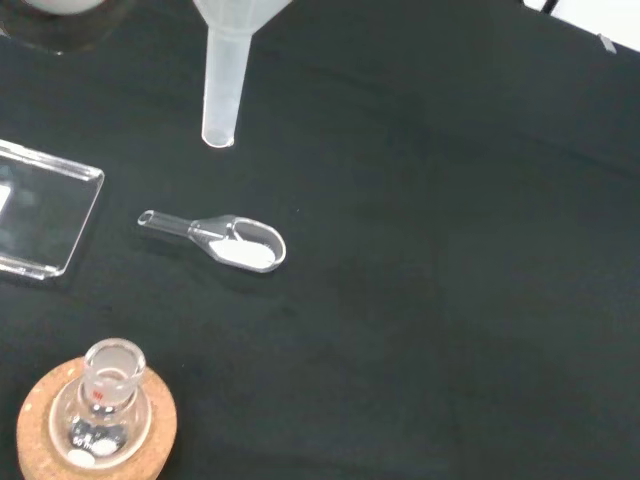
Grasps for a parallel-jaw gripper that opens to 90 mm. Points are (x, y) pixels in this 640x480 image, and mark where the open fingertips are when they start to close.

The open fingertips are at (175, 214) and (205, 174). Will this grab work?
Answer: No

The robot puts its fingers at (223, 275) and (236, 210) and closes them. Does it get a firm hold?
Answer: Yes

